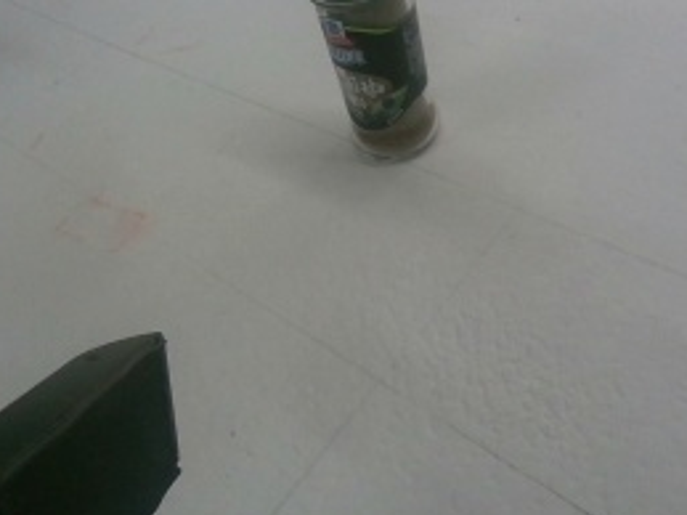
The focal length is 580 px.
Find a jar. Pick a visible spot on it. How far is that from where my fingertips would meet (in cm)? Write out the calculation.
Where the fingertips would meet: at (450, 351), depth ≈ 11.2 cm
Jar: at (380, 73), depth ≈ 22.4 cm
Forward = object depth - fingertip depth = 22.4 - 11.2 = 11.2 cm
Right of the fingertips ≈ -1.8 cm
Down from the fingertips ≈ -10.2 cm
Straight-line distance = √(forward² + right² + down²) = √(11.2² + (-1.8)² + (-10.2)²) = 15.3 cm
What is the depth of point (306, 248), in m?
0.24
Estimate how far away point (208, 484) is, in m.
0.20
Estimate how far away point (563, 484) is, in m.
0.17
